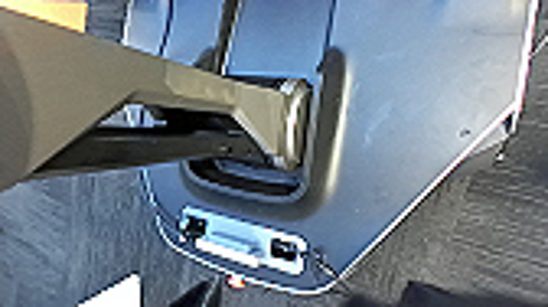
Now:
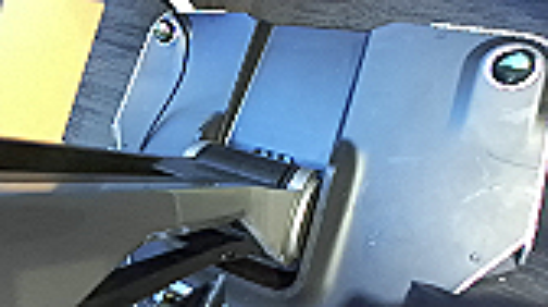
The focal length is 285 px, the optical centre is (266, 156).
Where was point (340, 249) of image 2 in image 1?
[339, 151]
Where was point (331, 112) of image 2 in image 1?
[315, 31]
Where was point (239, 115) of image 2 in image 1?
[230, 50]
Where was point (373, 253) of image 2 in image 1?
[370, 149]
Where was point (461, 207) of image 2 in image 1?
[450, 89]
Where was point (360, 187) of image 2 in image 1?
[351, 90]
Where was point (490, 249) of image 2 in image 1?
[481, 122]
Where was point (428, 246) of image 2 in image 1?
[421, 132]
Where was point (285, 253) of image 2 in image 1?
[284, 155]
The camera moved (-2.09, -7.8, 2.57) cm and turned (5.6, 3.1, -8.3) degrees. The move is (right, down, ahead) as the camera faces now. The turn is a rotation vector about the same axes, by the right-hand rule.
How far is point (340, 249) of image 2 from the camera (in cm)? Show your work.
Match in image 1: (339, 151)
Lens distortion: small
With the camera's turn undone = (339, 151) rotated by (-5.6, -3.1, 8.3) degrees = (321, 188)
Disparity in y = 188 − 249 = -61 px
Pixels from centre = 188 − 156 = 32 px
Depth = (focal length × move down − pixels from centre × move ahead) / disparity = (285 × (-7.8) − 32 × 2.57) / (-61) = (-2223 − 82.24) / (-61) = -2305.24 / (-61) = 37.8 cm
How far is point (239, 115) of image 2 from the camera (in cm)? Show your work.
Match in image 1: (230, 50)
Lens distortion: small
With the camera's turn undone = (230, 50) rotated by (-5.6, -3.1, 8.3) degrees = (229, 75)
Disparity in y = 75 − 115 = -40 px
Pixels from centre = 75 − 156 = -81 px
Depth = (focal length × move down − pixels from centre × move ahead) / disparity = (285 × (-7.8) − (-81) × 2.57) / (-40) = (-2223 − (-208.17)) / (-40) = -2014.83 / (-40) = 50.4 cm
